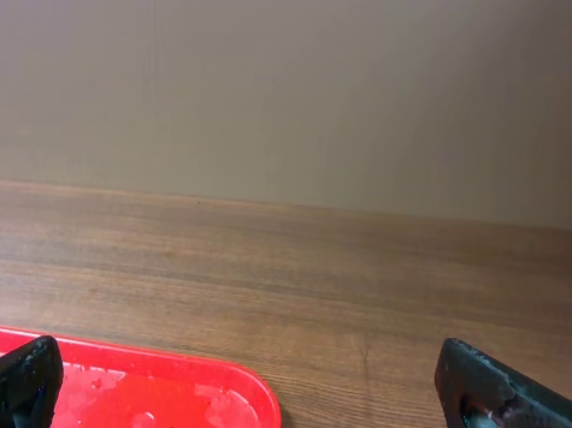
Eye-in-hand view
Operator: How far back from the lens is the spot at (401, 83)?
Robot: About 55.0 cm.
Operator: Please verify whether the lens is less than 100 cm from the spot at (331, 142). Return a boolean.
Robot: True
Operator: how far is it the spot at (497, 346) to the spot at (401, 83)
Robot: About 35.0 cm.
